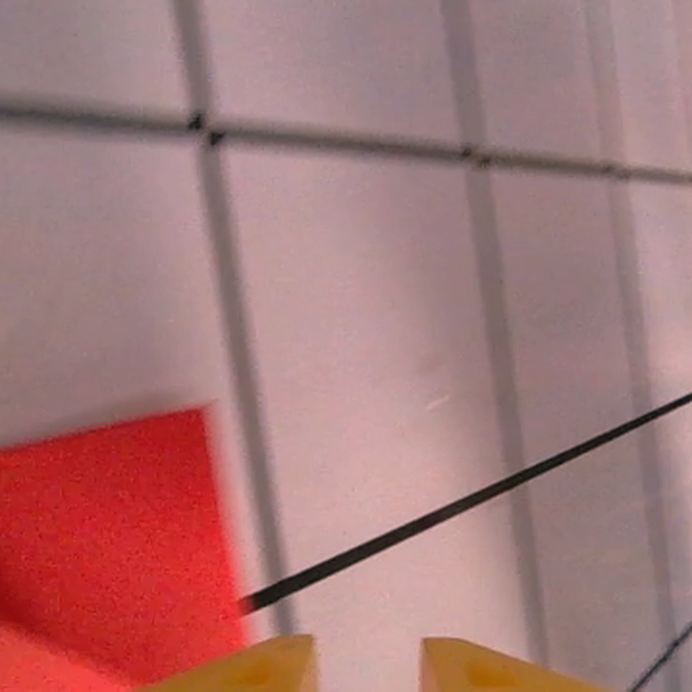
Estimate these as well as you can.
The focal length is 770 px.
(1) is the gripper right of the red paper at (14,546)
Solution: yes
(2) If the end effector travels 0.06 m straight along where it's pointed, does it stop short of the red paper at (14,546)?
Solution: no
